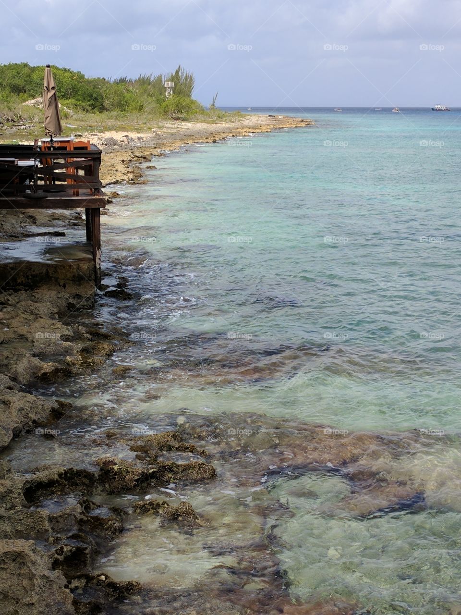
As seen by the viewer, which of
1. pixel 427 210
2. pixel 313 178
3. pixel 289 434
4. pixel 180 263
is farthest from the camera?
pixel 313 178

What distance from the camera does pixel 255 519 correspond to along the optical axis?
6.21 meters

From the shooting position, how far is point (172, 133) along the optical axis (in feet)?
224

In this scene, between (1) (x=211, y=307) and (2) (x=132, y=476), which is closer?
(2) (x=132, y=476)

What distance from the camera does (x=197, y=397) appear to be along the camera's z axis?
895 centimetres

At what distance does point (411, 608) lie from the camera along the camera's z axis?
521 cm

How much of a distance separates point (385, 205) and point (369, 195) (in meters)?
3.26

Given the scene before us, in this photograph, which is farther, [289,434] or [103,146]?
[103,146]

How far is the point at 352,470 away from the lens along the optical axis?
7.18 meters

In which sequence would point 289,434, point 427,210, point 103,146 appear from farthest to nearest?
point 103,146 → point 427,210 → point 289,434

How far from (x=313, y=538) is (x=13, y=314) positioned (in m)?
7.32

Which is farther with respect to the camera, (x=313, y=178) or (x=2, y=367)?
(x=313, y=178)

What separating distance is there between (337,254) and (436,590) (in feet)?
44.6

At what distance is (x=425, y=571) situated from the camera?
5.67 meters

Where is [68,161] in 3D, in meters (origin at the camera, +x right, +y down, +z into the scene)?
(-3.40, -3.06, 12.83)

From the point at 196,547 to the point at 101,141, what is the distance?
4265 centimetres

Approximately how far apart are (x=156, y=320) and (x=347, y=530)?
705 centimetres

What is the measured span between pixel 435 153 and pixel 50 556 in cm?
5819

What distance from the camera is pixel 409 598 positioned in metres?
5.31

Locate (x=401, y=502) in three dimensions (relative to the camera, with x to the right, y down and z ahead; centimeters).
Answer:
(184, 210, 659)

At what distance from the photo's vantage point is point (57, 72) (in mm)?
77312

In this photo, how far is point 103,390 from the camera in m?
9.04

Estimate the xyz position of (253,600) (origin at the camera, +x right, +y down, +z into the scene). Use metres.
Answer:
(0.19, 2.42, 5.05)
